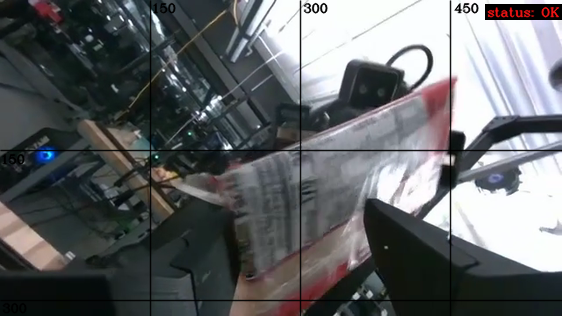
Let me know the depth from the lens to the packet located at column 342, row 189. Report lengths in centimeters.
11.2 centimeters.

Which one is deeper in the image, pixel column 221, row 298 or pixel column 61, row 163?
Pixel column 61, row 163.

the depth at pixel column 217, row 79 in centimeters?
424.0 centimeters.

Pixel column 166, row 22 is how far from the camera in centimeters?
417.4 centimeters.

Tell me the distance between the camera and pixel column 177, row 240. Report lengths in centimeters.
7.1 centimeters.

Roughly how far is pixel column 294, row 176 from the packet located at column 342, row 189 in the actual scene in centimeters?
2.5 centimeters.

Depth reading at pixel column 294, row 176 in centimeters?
9.7 centimeters.

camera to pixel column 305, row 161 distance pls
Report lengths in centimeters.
9.8 centimeters.

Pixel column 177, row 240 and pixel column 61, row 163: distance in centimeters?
202.3 centimeters.

